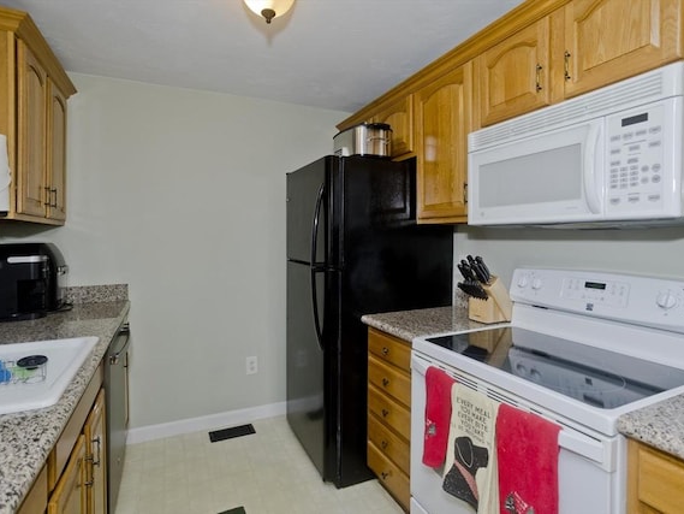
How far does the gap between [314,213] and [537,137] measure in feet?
3.59

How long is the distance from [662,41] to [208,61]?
1.96 metres

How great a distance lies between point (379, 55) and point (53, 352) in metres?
1.97

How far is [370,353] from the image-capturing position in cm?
197

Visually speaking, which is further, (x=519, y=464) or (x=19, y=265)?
(x=19, y=265)

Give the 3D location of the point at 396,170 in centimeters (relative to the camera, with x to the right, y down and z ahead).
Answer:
(29, -46, 207)

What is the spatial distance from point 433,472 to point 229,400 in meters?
1.64

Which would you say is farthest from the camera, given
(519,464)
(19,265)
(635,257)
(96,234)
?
(96,234)

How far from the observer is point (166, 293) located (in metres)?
2.48

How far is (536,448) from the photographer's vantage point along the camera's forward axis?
3.40ft

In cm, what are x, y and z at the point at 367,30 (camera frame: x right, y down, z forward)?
(11, -103, 178)

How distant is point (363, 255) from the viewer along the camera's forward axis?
1.98 metres

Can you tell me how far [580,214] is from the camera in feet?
4.16

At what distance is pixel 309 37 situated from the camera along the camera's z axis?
1.84 m

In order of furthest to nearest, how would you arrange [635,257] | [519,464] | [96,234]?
[96,234] > [635,257] > [519,464]

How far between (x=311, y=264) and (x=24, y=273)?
1354mm

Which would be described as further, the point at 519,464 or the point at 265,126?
the point at 265,126

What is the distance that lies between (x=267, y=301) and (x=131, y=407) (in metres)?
1.05

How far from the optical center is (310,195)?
213 cm

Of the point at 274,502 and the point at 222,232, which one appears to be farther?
the point at 222,232

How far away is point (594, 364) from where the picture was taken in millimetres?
1319

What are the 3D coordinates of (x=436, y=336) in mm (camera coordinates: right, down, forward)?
(393, 328, 1617)

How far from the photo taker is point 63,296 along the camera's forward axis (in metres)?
2.23
